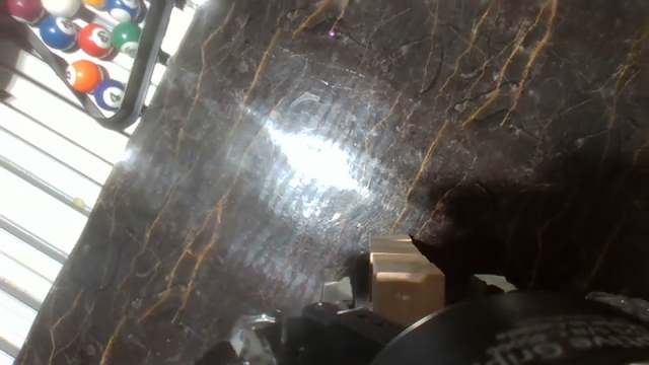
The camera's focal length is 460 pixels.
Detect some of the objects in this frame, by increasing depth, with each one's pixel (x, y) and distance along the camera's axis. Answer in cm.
- green billiard ball: [125, 38]; 40.3 cm
- red billiard ball: [94, 40]; 40.5 cm
- blue billiard ball: [57, 32]; 40.7 cm
- blue billiard ball: [109, 94]; 40.7 cm
- orange billiard ball: [83, 75]; 40.8 cm

